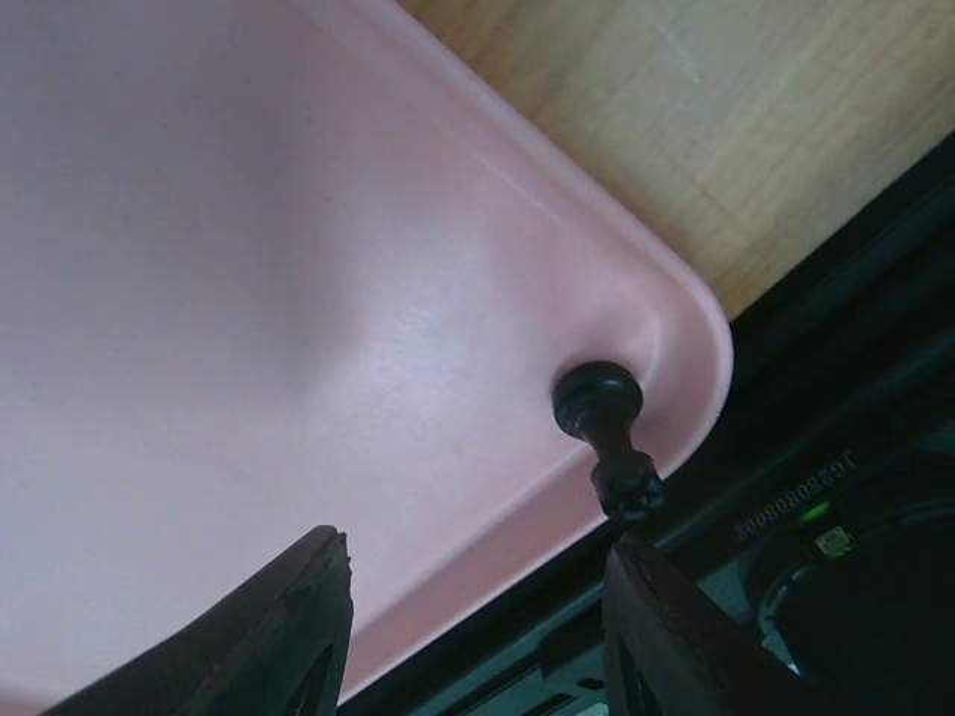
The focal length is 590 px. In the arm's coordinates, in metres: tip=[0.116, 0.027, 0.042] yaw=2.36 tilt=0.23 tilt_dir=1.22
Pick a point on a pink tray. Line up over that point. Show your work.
Pink tray: at (306, 276)
Going straight down, the gripper lands at: (470, 422)
Gap right in the image ≈ -0.028 m
Gap up in the image ≈ 0.035 m
Image right, in the arm's axes = (cos(yaw), sin(yaw)) = (cos(2.36), sin(2.36)) = (-0.710, 0.704)
Image up, in the arm's axes = (-sin(yaw), cos(yaw)) = (-0.704, -0.710)
Move = gap right × image right + gap up × image up = -0.028 × (-0.710, 0.704) + 0.035 × (-0.704, -0.710) = (-0.005, -0.045) m
New position = tip + move = (0.116, 0.027) + (-0.005, -0.045) = (0.111, -0.018) m
Length of the move = √((-0.005)² + (-0.045)²) = 0.045 m
Lined up before the move (within 0.02 m)? 0.045 ≥ 0.02, so no
